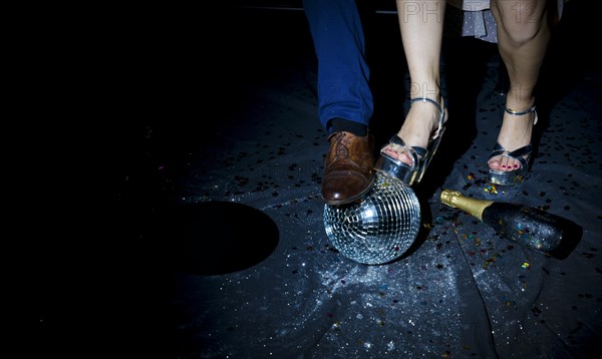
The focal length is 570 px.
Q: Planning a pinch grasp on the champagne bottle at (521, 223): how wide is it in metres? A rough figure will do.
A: It measures about 0.07 metres.
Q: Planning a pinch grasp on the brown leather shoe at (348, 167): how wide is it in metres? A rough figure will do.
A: It measures about 0.10 metres.
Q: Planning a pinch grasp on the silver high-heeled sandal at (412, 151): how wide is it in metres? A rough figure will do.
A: It measures about 0.09 metres.
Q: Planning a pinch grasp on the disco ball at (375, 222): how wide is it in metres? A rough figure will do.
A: It measures about 0.18 metres.
